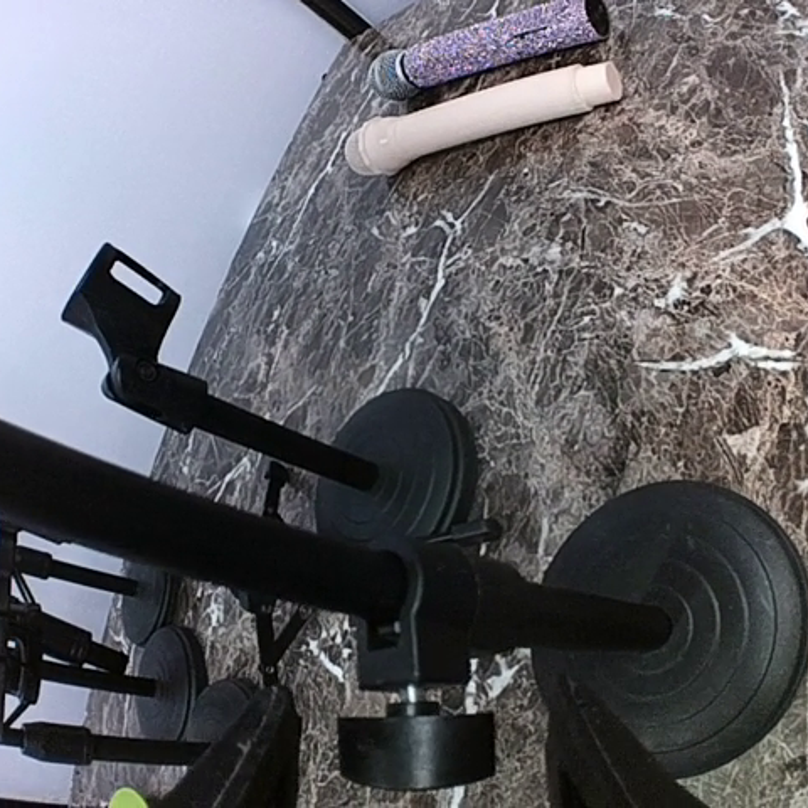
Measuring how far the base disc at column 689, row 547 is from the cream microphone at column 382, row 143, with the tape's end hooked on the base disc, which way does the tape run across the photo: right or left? Left.
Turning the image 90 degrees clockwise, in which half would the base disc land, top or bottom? Bottom.
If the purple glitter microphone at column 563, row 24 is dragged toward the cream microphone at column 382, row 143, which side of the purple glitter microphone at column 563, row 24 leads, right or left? Left.
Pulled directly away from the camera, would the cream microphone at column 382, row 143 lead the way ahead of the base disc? Yes.
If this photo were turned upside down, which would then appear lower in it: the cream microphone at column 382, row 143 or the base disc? The cream microphone.
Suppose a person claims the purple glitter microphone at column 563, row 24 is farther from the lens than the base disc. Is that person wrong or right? Right.
